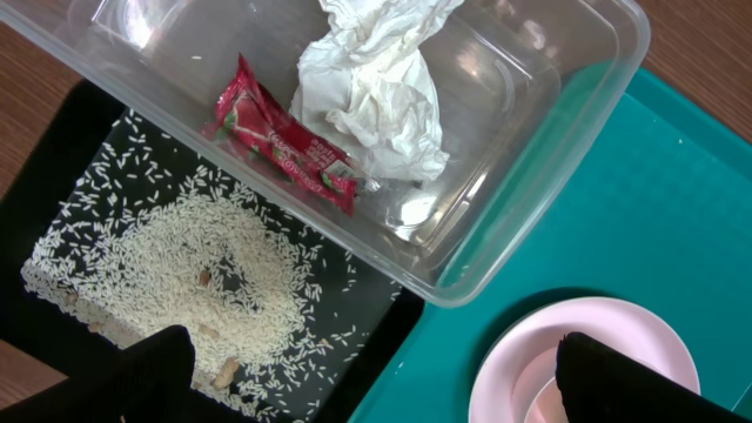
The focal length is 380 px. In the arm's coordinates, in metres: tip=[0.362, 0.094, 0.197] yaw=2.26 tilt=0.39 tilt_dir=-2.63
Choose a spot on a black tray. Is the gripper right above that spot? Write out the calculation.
Black tray: pixel (45, 333)
Where the gripper would land: (361, 262)
Error right in the image ~ -0.236 m
Error up in the image ~ -0.074 m
Image right, in the arm's axes = (cos(yaw), sin(yaw)) = (cos(2.26), sin(2.26)) = (-0.636, 0.772)
Image up, in the arm's axes = (-sin(yaw), cos(yaw)) = (-0.772, -0.636)
Move = error right * image right + error up * image up = -0.236 * (-0.636, 0.772) + (-0.074) * (-0.772, -0.636) = (0.207, -0.135) m
Target = tip + move = (0.362, 0.094) + (0.207, -0.135) = (0.569, -0.041) m
Distance to move = sqrt(0.207**2 + (-0.135)**2) = 0.247 m
Lined up (within 0.02 m)? 0.247 >= 0.02, so no
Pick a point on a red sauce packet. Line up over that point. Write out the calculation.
Red sauce packet: pixel (252, 115)
Where the gripper would land: (361, 262)
Error right in the image ~ -0.072 m
Error up in the image ~ 0.086 m
Image right, in the arm's axes = (cos(yaw), sin(yaw)) = (cos(2.26), sin(2.26)) = (-0.636, 0.772)
Image up, in the arm's axes = (-sin(yaw), cos(yaw)) = (-0.772, -0.636)
Move = error right * image right + error up * image up = -0.072 * (-0.636, 0.772) + 0.086 * (-0.772, -0.636) = (-0.021, -0.110) m
Target = tip + move = (0.362, 0.094) + (-0.021, -0.110) = (0.341, -0.016) m
Distance to move = sqrt((-0.021)**2 + (-0.110)**2) = 0.112 m
Lined up already (within 0.02 m)? 0.112 >= 0.02, so no
